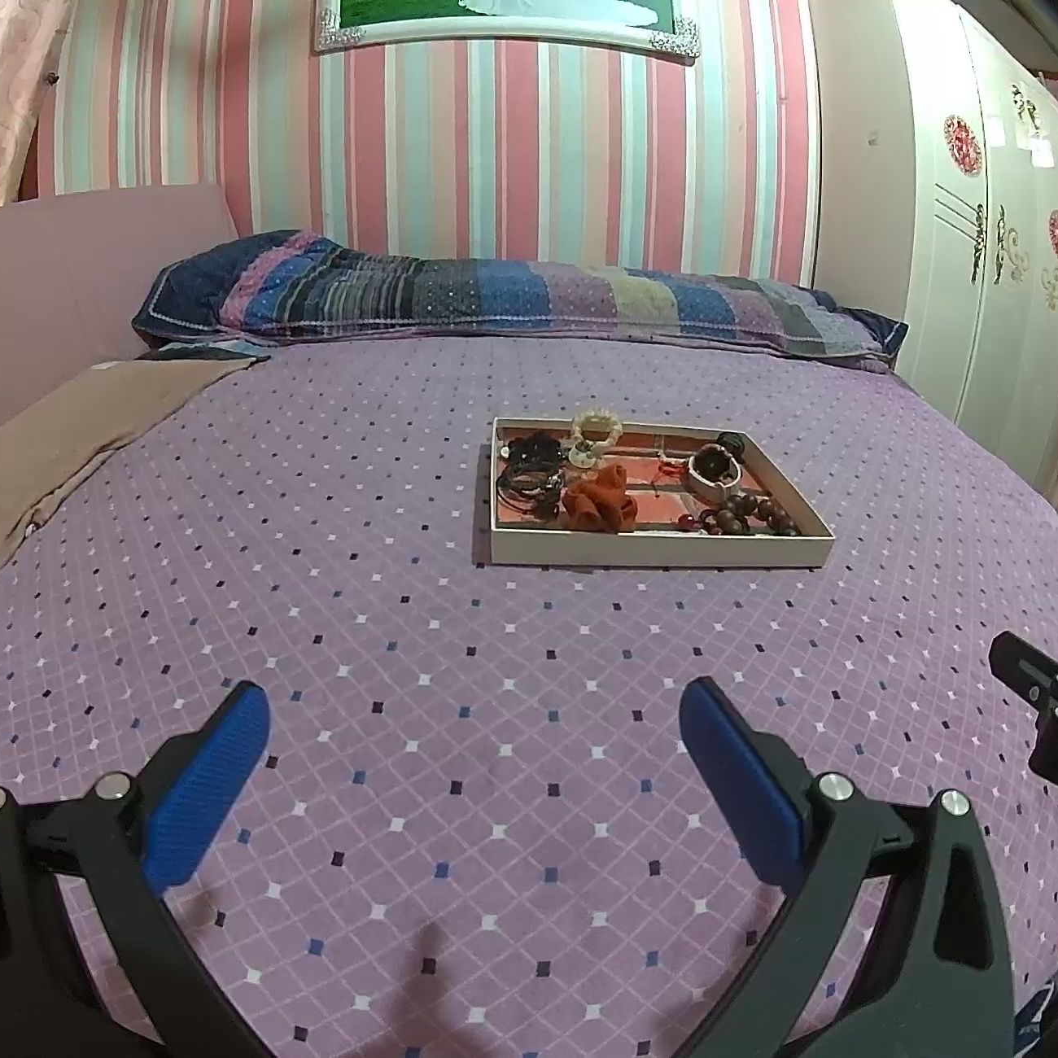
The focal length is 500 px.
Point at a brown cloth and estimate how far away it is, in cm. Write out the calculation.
Pixel: (599, 504)
Endpoints: (599, 470), (599, 531)
Apparent size = 531 - 470 = 61 px
True size: about 5.1 cm
Distance from the camera = focal length * true size / apparent size = 500 * 5.1 / 61 = 41.8 cm
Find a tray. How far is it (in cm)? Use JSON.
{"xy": [518, 541], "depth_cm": 40.6}
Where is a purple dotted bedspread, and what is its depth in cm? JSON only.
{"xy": [477, 846], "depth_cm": 21.9}
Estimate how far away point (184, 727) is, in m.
0.268
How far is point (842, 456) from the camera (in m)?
0.613
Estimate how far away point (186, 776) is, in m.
0.067
